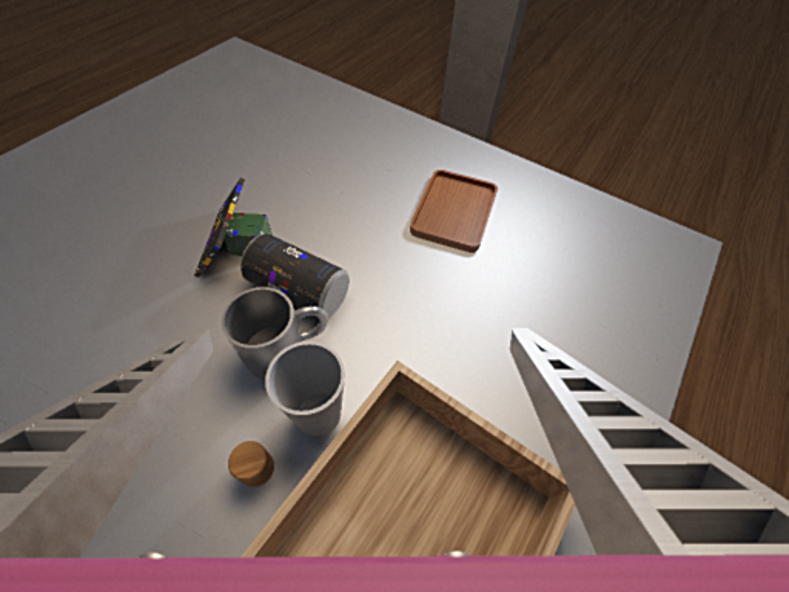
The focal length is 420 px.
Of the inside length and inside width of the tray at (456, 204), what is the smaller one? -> 9.7cm
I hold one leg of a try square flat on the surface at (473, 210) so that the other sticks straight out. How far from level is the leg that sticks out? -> 90°
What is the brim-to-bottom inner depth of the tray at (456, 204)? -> 1.0cm
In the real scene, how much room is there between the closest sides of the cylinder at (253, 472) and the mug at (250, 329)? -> 7.7cm
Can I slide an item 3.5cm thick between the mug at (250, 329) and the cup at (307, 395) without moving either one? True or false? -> False
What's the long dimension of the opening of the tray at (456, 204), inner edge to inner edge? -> 13.2cm
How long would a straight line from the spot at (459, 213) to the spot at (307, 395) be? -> 35.0cm
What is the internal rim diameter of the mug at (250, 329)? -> 6.7cm
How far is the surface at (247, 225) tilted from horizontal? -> 0°
